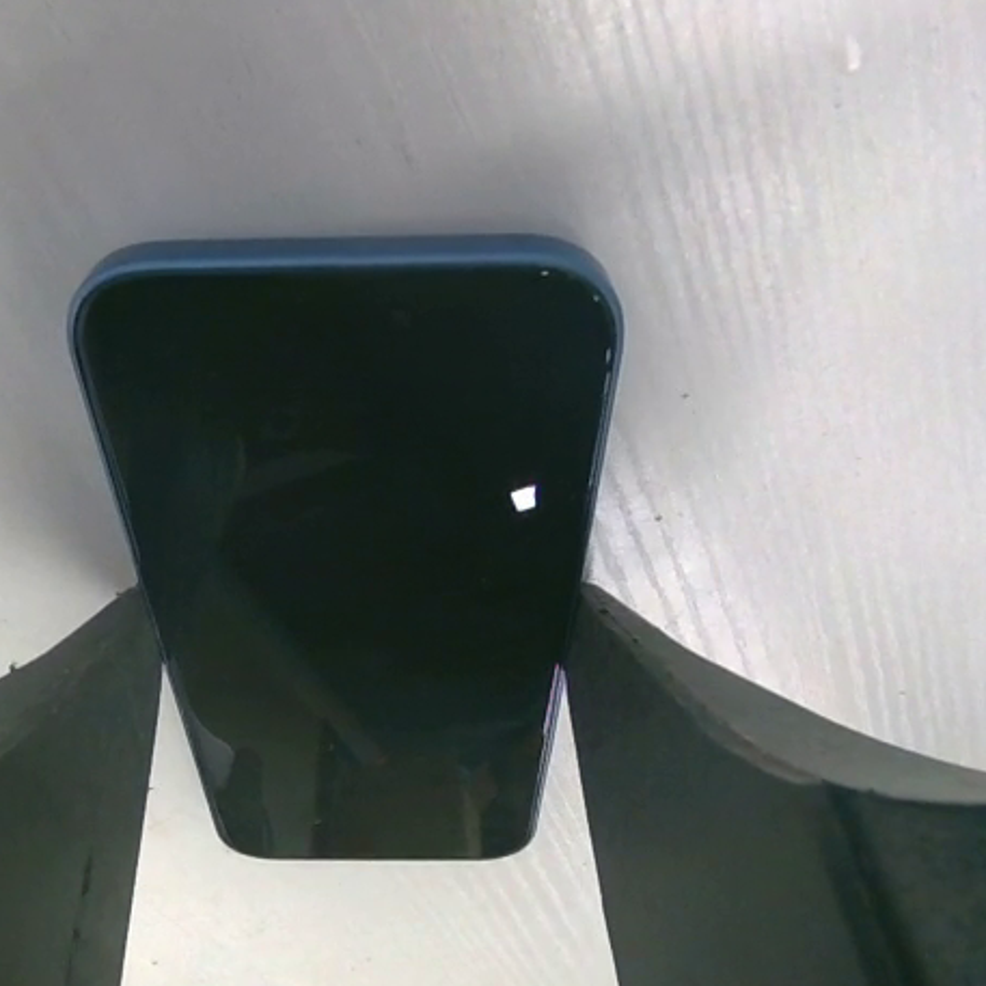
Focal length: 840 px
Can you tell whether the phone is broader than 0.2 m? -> no
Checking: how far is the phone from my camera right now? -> I'd estimate 0.125 m.
